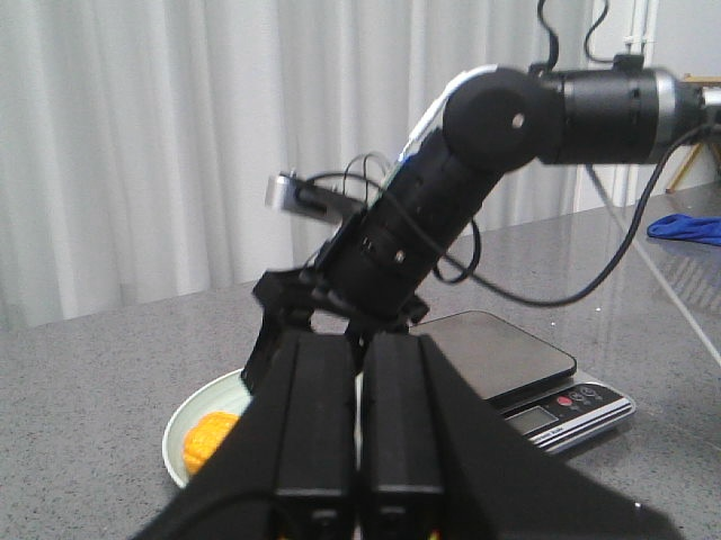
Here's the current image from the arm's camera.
Relative to the camera, point (220, 138) sits at a depth of 79 centimetres.
Seen from the camera, point (510, 271) lies at a depth of 85 centimetres.
Measured point to point, point (256, 263) and point (388, 440) are 78 centimetres apart.
